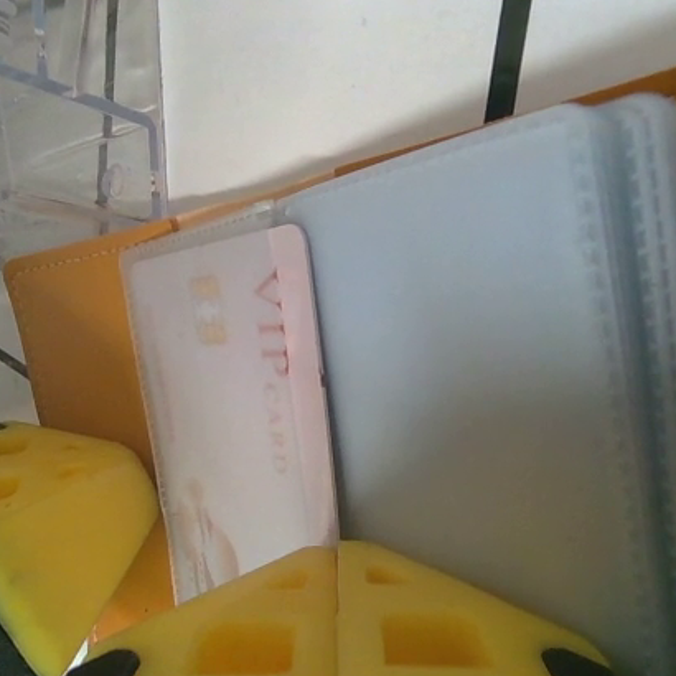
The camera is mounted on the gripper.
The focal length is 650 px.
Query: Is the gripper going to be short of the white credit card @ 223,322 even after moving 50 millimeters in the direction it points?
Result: No.
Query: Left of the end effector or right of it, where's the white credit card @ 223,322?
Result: left
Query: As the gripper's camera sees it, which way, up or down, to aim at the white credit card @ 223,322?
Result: up
